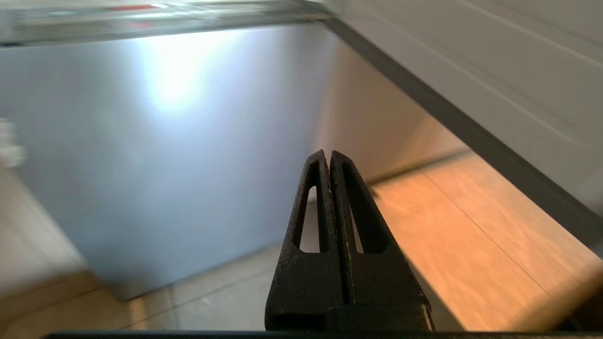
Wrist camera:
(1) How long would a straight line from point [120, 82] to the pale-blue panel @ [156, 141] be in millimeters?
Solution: about 136mm
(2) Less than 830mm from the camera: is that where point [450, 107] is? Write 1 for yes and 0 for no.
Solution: 1
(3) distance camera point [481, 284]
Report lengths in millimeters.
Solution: about 1159mm
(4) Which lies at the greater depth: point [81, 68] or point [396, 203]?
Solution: point [396, 203]
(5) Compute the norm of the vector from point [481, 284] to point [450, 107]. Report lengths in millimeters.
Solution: about 1079mm
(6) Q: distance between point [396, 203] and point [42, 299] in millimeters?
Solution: about 1316mm
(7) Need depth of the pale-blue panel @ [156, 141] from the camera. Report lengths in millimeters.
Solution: about 599mm
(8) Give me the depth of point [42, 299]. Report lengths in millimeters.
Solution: about 882mm
